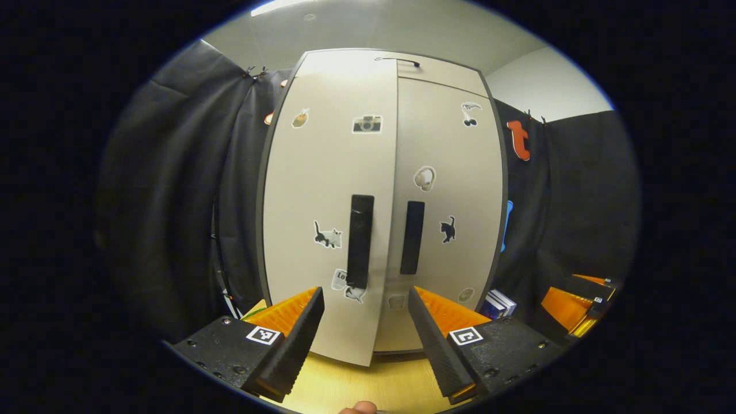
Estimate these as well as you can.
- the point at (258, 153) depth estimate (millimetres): 670
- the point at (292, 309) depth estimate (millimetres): 98
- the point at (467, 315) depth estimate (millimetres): 86
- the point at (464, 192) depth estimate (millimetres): 286
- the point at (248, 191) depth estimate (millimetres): 675
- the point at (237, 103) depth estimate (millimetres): 577
